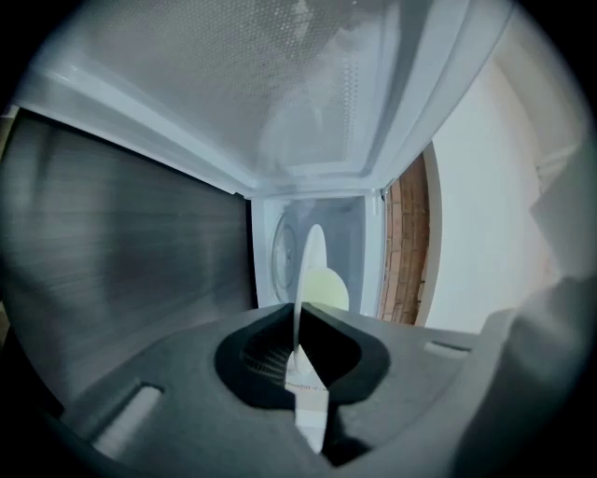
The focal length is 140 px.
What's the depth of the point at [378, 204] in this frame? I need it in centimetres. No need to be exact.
Looks like 21 centimetres.

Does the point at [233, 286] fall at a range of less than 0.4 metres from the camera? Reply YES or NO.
YES

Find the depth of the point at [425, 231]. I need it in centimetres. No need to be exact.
Maybe 59 centimetres.

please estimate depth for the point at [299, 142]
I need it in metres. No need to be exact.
Somewhere near 0.12 metres.

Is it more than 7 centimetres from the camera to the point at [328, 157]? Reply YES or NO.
YES

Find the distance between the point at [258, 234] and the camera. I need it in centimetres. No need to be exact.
About 27 centimetres.

